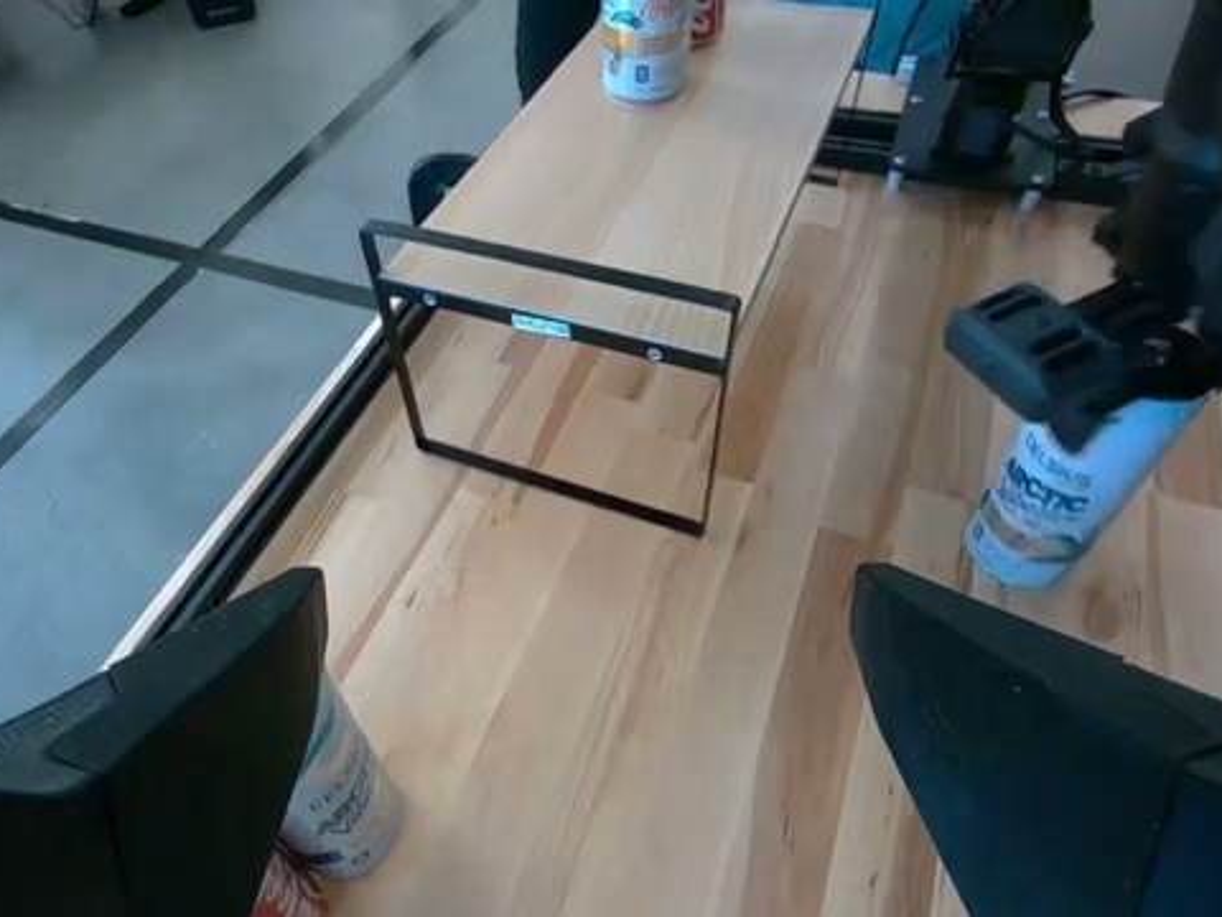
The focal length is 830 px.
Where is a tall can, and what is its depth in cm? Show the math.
Location: (640, 77)
Edge pixels: (604, 50), (688, 50)
Size in pixels = 688 - 604 = 84 px
True size: about 5.4 cm
Depth = focal length * true size / size in pixels = 830 * 5.4 / 84 = 53.4 cm
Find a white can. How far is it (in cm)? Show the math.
Location: (1062, 492)
Edge pixels: (1021, 429), (1121, 508)
Size in pixels = sqrt((1121 - 1021)^2 + (508 - 429)^2) = 127 px
True size: about 5.8 cm
Depth = focal length * true size / size in pixels = 830 * 5.8 / 127 = 37.9 cm
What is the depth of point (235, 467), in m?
1.734
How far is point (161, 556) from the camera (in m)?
1.601
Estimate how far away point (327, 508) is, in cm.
54.1
